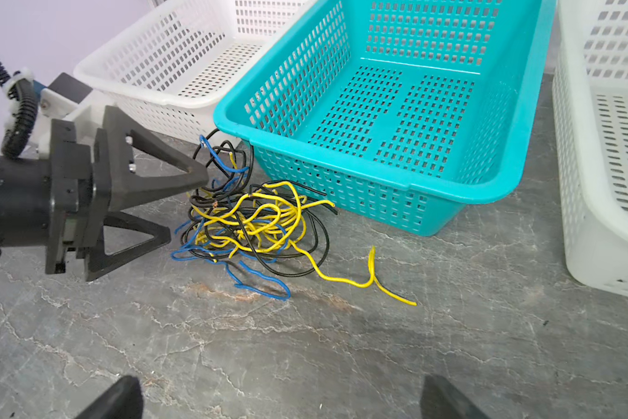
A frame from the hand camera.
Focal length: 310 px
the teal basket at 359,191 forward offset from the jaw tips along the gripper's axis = 20.0 centimeters
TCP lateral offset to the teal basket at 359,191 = 7.6 centimeters right
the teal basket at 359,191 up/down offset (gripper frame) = 2.0 centimeters down
